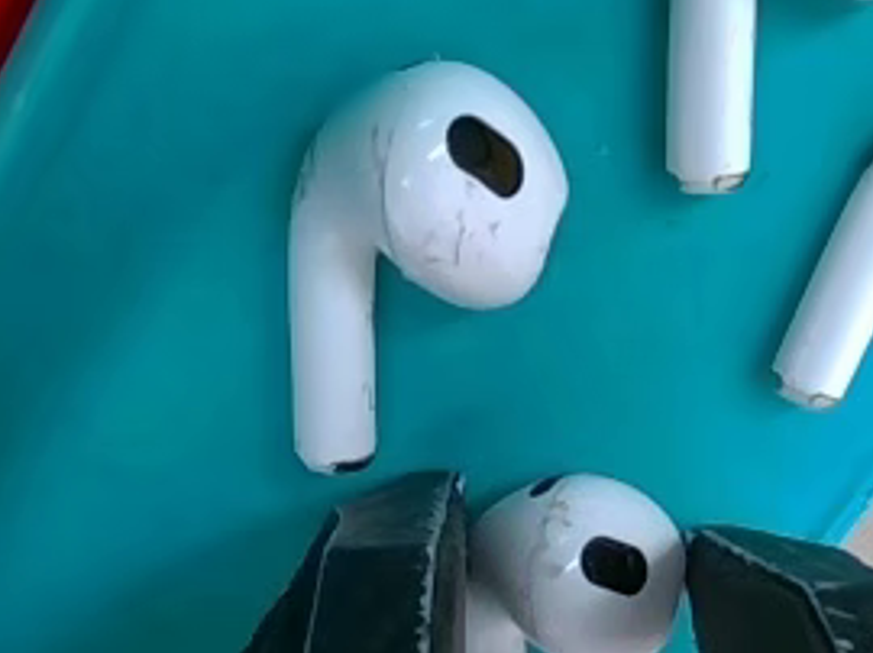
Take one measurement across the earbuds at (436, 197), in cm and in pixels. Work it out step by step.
Physical span ~ 2.3 cm
Endpoints: (293, 347), (526, 105)
Span in the image = sqrt((526 - 293)**2 + (347 - 105)**2) = 336 px
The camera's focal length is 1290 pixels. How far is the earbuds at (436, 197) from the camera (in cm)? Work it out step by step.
Depth = focal length * physical span / span in the image = 1290 * 2.3 / 336 = 8.8 cm
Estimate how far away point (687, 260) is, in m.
0.096
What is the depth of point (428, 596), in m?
0.076
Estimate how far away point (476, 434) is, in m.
0.098
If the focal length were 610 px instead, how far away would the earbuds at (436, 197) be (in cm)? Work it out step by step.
Depth = focal length * physical span / span in the image = 610 * 2.3 / 336 = 4.2 cm
